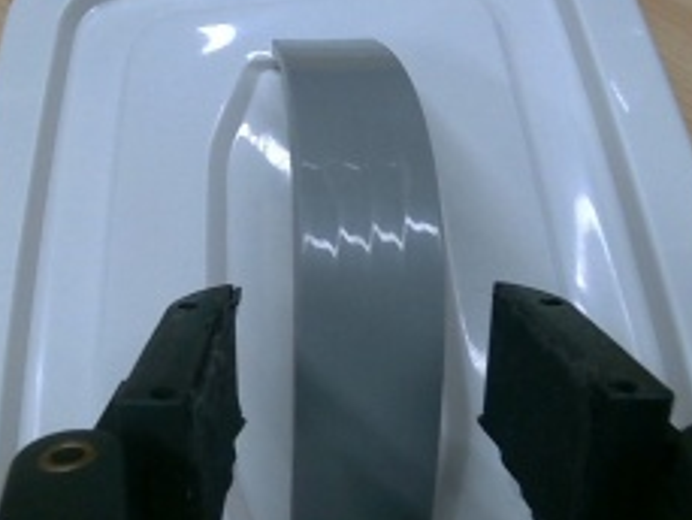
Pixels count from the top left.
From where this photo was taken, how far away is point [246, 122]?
roughly 16 centimetres
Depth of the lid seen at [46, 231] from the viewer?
roughly 15 centimetres
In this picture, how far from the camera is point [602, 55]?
roughly 17 centimetres
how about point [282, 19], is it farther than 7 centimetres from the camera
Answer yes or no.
yes
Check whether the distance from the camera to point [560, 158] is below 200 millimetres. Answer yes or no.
yes
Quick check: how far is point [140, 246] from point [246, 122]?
roughly 4 centimetres
